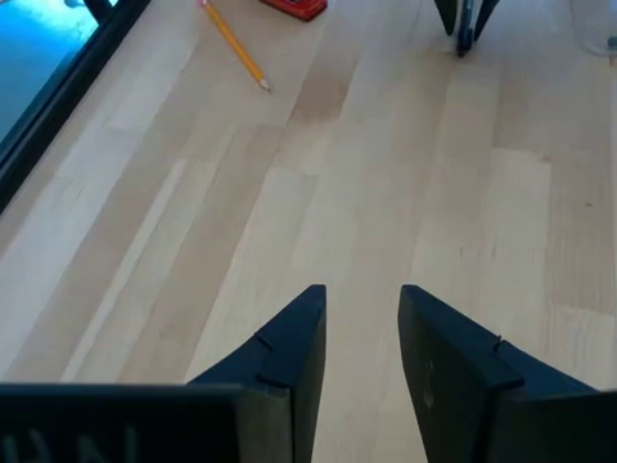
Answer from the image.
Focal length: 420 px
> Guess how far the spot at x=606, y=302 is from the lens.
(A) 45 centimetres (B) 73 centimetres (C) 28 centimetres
(C)
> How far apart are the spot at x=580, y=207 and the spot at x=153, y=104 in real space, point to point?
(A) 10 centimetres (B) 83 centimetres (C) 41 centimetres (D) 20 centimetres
(C)
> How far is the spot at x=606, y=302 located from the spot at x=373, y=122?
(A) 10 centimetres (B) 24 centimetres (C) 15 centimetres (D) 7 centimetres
(B)
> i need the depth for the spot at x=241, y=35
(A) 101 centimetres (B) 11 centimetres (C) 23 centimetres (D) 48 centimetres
(D)
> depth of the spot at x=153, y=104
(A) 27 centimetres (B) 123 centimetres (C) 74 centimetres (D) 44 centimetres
(D)
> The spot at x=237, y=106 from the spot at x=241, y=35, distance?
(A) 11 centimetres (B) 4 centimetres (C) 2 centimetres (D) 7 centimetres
(A)
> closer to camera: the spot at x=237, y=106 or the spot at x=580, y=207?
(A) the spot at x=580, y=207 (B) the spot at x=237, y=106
(A)
